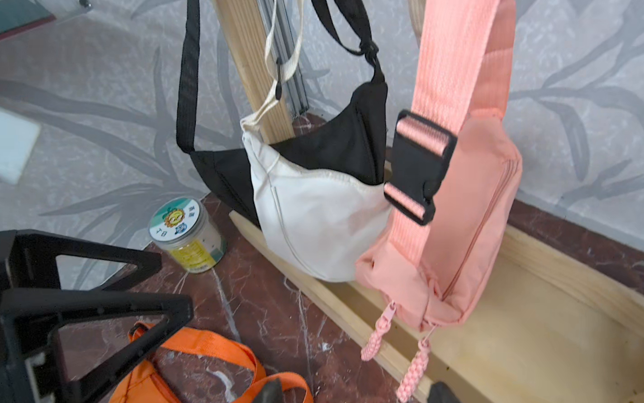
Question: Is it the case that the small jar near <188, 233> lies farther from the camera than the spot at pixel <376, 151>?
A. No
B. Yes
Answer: B. Yes

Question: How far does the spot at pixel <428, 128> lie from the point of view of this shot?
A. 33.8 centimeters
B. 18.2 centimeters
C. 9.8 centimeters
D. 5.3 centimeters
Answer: B. 18.2 centimeters

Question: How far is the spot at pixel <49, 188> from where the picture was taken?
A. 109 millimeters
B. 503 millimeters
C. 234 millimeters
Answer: B. 503 millimeters

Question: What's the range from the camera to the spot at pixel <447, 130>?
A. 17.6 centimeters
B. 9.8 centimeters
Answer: A. 17.6 centimeters

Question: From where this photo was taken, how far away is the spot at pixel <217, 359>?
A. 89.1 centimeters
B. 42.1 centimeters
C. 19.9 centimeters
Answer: B. 42.1 centimeters

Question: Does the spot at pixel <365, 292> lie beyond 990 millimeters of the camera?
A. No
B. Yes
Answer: A. No

